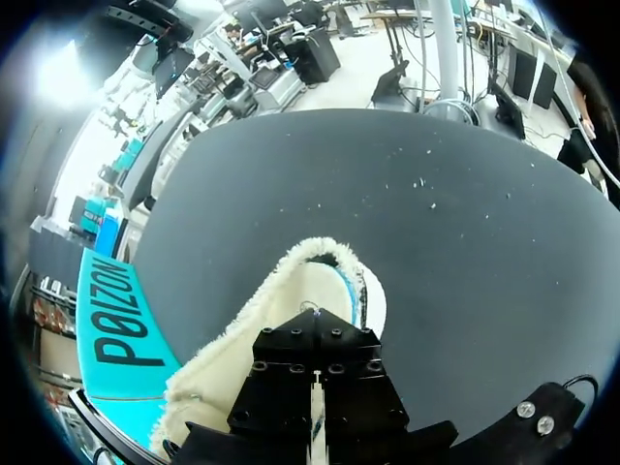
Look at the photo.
1. The fleecy shoe at (291, 291) — depth?
121 mm.
2. Point (428, 277) is how far from the fleecy shoe at (291, 291)?
96 mm.
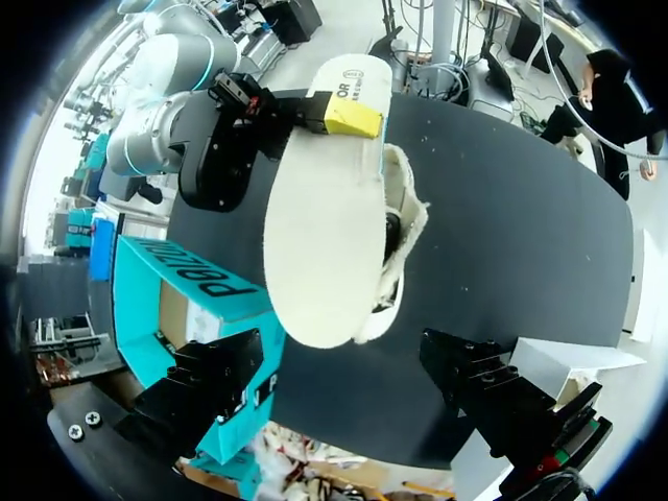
3. Point (350, 223) — depth?
137 mm.
4. Point (309, 181) is how far from the shoe at (404, 224)?
130 mm.
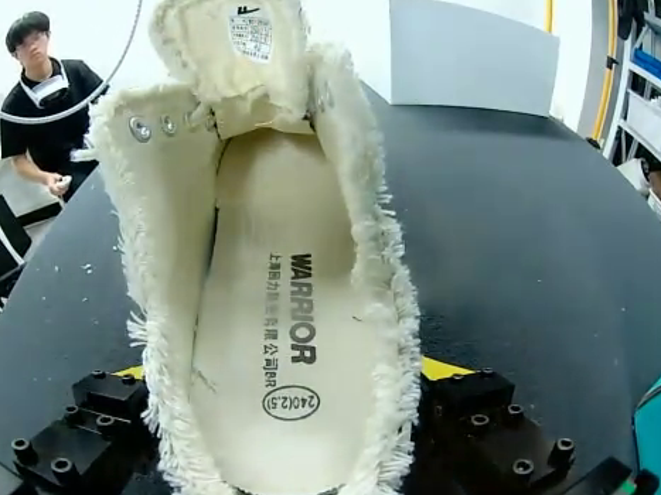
5. The printed insole at (273, 328) — depth?
101 mm.
6. Point (214, 362) is how far from the printed insole at (273, 328)?
24 mm.
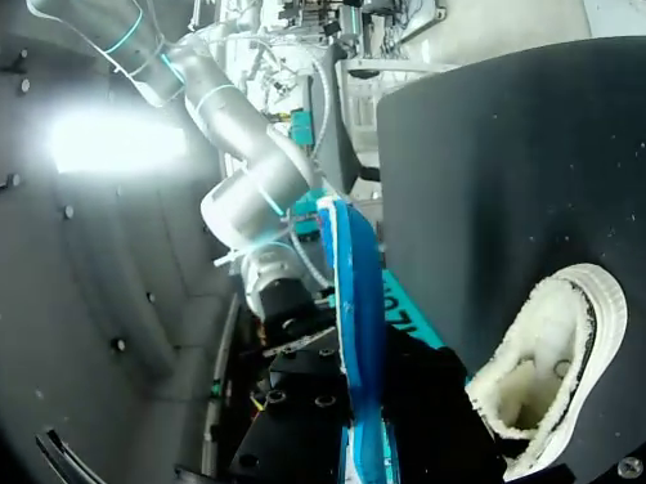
7. The shoe at (547, 366) — depth?
158 mm.
8. Point (494, 134) is how far from the shoe at (547, 366)?
225 mm.
